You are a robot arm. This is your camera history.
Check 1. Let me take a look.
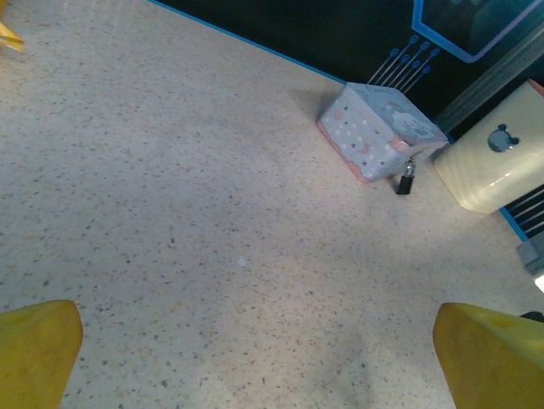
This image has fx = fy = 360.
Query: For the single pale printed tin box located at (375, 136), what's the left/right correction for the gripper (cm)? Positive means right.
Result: 15.8
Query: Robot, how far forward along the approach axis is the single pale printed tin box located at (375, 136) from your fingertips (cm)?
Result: 39.3
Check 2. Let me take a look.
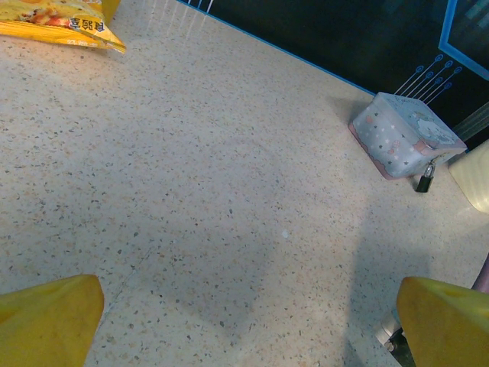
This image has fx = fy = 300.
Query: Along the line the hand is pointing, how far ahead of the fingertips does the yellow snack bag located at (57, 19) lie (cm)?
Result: 26.1
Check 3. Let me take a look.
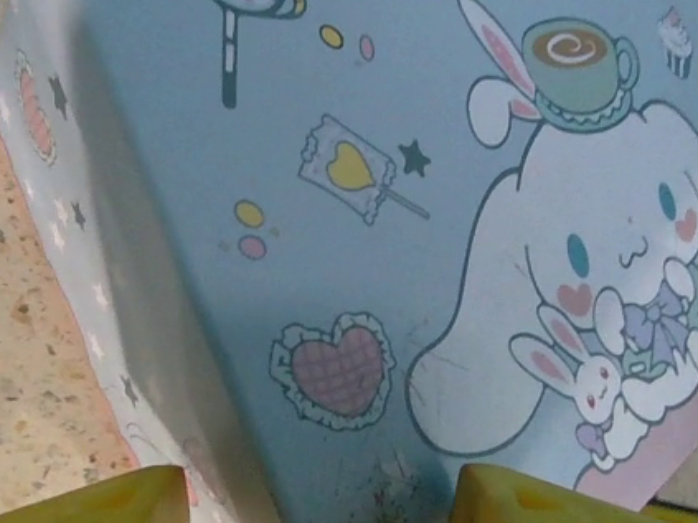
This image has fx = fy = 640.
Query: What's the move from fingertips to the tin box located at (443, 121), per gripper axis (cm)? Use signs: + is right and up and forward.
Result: [1.9, 4.7, 3.4]
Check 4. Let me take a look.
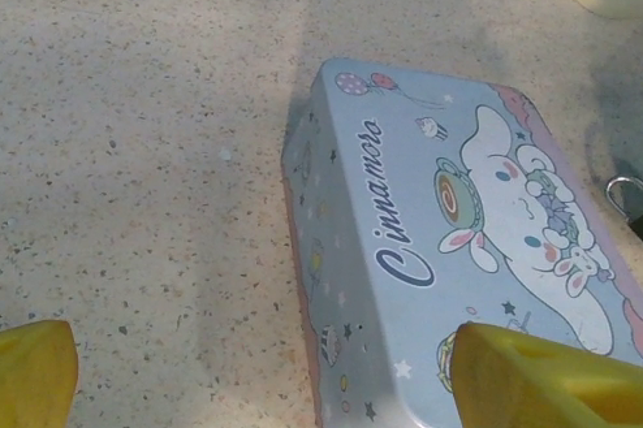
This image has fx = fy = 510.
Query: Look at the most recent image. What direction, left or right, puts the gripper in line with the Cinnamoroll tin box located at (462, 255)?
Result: right
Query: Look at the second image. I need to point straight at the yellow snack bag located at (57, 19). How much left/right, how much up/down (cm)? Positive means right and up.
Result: [-19.1, 8.5]
